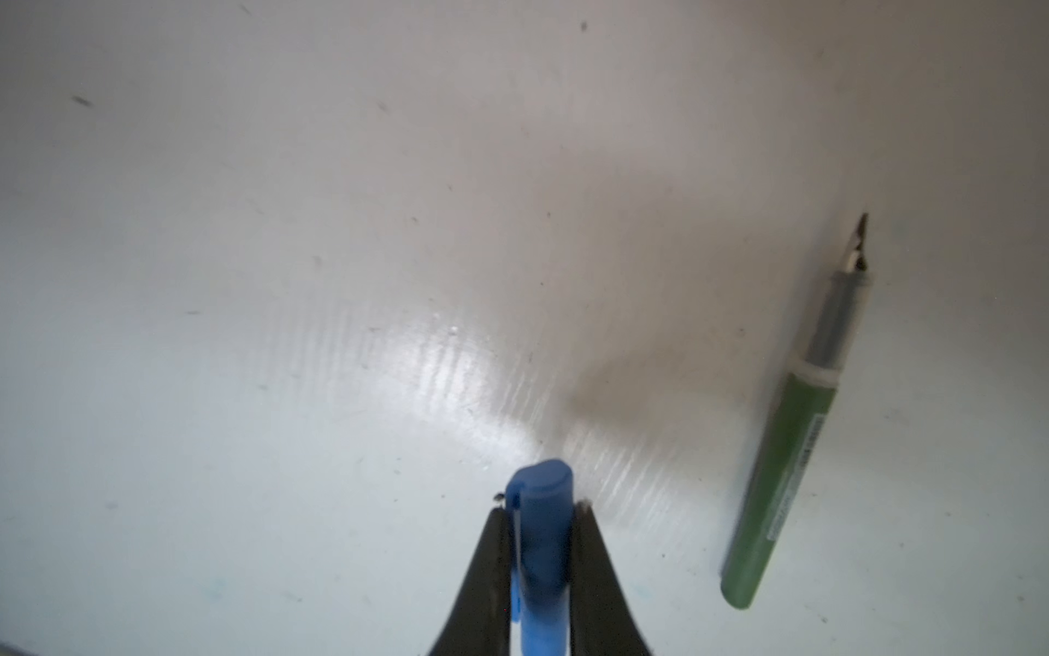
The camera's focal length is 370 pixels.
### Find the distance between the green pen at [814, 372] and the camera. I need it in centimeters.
Maybe 11 centimeters.

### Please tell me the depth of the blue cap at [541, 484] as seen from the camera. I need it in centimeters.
Roughly 8 centimeters.

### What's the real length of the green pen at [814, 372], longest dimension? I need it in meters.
Looks like 0.12 meters.

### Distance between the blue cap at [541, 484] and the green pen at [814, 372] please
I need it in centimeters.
Approximately 8 centimeters.

